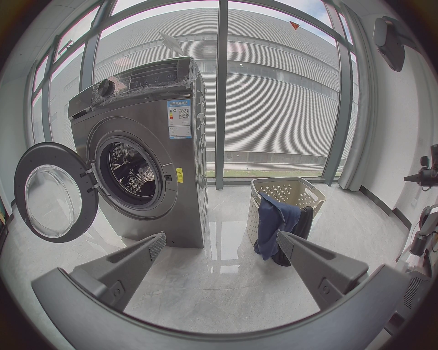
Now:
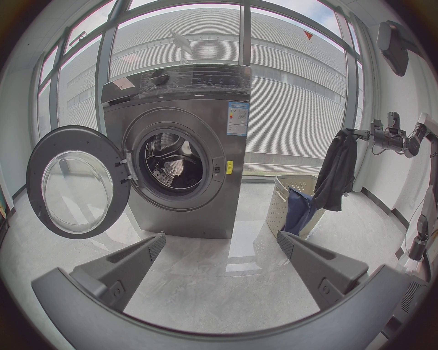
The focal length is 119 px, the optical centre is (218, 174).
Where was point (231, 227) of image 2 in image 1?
[199, 237]
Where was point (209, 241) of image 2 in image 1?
[181, 250]
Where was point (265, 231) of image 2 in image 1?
[244, 240]
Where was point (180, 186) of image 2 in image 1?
[145, 194]
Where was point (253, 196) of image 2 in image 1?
[236, 200]
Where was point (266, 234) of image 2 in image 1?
[244, 244]
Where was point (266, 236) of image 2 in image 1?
[244, 247]
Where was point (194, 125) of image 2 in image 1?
[138, 132]
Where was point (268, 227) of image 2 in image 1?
[248, 236]
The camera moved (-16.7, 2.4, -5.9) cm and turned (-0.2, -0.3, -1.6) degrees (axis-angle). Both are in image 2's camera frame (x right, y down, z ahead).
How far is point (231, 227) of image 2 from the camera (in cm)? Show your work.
Same point in image 1: (199, 237)
Lens distortion: too large to triangulate
Depth by eye ~ 60.8 cm
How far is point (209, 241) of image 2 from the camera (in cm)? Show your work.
Same point in image 1: (181, 250)
Lens distortion: too large to triangulate
Depth by eye ~ 65.6 cm
